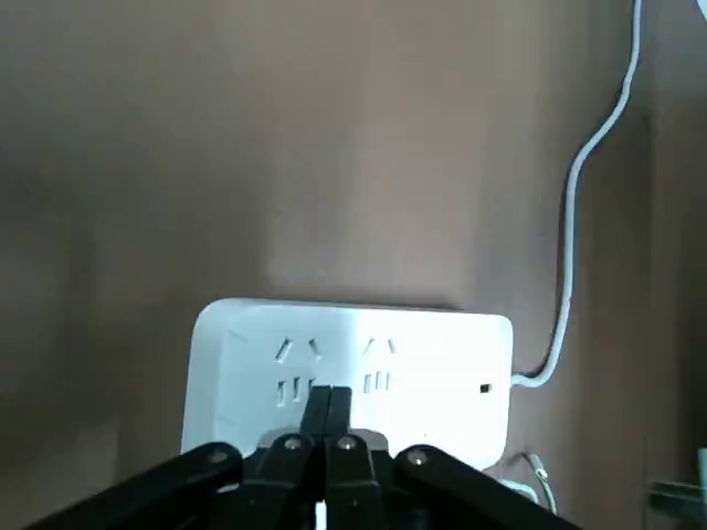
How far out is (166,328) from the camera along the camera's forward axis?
0.495 ft

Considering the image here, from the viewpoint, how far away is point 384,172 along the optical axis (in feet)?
0.733

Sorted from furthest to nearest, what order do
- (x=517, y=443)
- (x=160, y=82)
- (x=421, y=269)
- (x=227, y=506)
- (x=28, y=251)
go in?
1. (x=517, y=443)
2. (x=421, y=269)
3. (x=160, y=82)
4. (x=28, y=251)
5. (x=227, y=506)

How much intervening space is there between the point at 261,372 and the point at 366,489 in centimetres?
7.1

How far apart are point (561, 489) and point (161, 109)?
0.416 metres

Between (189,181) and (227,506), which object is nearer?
(227,506)

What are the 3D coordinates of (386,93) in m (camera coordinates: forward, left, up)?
(0.224, -0.016, 0.093)

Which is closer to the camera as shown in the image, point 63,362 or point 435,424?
point 63,362

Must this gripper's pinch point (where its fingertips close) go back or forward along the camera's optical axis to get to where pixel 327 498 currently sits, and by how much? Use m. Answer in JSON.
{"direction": "back", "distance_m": 0.076}

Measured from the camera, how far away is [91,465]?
5.34 inches

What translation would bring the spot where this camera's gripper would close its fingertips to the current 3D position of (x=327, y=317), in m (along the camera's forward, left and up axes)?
(0.006, 0.002, 0.033)

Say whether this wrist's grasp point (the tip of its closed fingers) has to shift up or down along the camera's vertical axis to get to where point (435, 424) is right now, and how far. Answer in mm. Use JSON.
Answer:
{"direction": "down", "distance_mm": 23}

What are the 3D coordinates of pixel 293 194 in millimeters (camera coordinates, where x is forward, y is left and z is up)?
(186, 27, 33)

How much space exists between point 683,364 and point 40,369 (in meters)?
0.813

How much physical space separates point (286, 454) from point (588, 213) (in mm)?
395

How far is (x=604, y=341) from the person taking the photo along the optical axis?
0.435 metres

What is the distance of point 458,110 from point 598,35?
267mm

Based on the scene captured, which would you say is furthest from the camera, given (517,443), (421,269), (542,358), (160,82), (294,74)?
(542,358)

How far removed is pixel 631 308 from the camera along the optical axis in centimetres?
49.0

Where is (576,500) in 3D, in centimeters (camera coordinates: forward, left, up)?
(39.4, -20.5, -21.3)

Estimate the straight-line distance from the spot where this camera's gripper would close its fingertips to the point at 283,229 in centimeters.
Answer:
7.7

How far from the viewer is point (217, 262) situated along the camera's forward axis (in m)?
0.163

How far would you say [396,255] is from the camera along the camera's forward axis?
0.750 feet

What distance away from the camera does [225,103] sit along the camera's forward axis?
0.542 ft

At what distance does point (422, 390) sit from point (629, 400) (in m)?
0.420

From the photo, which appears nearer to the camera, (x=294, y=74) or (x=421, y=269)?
(x=294, y=74)

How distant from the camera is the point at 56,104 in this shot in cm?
12.9
